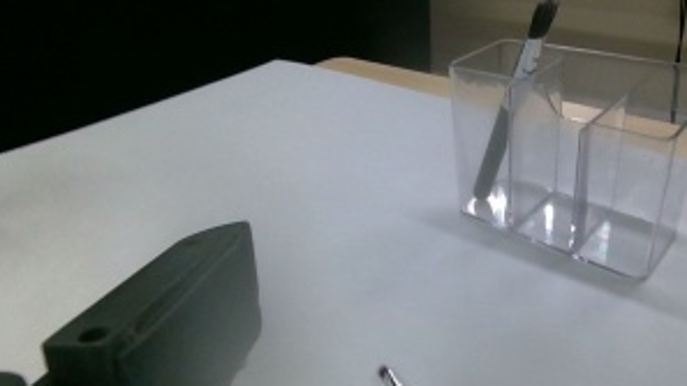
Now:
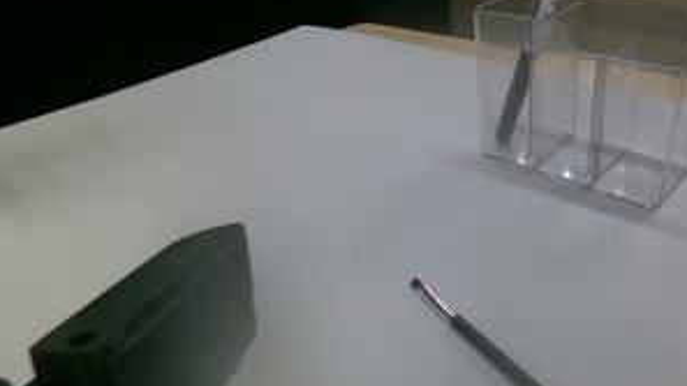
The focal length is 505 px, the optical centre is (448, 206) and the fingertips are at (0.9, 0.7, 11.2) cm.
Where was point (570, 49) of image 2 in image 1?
[551, 109]
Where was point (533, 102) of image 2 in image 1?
[512, 161]
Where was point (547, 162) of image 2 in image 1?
[527, 224]
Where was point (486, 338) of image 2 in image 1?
out of view
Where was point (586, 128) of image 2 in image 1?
[569, 186]
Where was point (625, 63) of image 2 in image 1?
[610, 127]
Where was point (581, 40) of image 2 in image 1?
[563, 96]
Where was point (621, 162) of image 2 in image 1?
[605, 223]
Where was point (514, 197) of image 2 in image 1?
[491, 264]
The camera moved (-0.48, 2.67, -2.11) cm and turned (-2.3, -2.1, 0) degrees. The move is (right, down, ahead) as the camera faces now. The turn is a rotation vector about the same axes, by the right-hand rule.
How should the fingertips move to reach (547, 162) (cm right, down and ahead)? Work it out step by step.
Match in image 1: (527, 224)
Lens distortion: small
With the camera's turn undone = (527, 224) rotated by (2.3, 2.1, 0) degrees = (546, 204)
Parallax in y = 204 − 162 = 42 px
Pixels from centre = 204 − 206 = -2 px
Depth = (focal length × move down − pixels from centre × move ahead) ÷ parallax = (505 × 2.67 − (-2) × (-2.11)) ÷ 42 = (1348.35 − 4.22) ÷ 42 = 1344.13 ÷ 42 = 32.0 cm
Right of the camera = (x − centre x) × depth ÷ focal length = (547 − 448) × 32.0 ÷ 505 = 6.3 cm
Down from the camera = (y − centre y) × depth ÷ focal length = (162 − 206) × 32.0 ÷ 505 = -2.8 cm
Offset = (right, down, depth) − fingertips = (6.3, -2.8, 32.0) − (0.9, 0.7, 11.2) = (5.4, -3.5, 20.8) cm
If I closed now, would that point be between the fingertips? no
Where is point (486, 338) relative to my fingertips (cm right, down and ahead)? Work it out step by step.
Match in image 1: out of view, so can't triangulate
Estimated depth ≈ 22.4 cm
Right of the camera = (x − centre x) × depth ÷ focal length = (486 − 448) × 22.4 ÷ 505 = 1.7 cm
Down from the camera = (y − centre y) × depth ÷ focal length = (338 − 206) × 22.4 ÷ 505 = 5.9 cm
Offset = (right, down, depth) − fingertips = (1.7, 5.9, 22.4) − (0.9, 0.7, 11.2) = (0.8, 5.2, 11.2) cm
If I closed now, would that point be between the fingertips? no
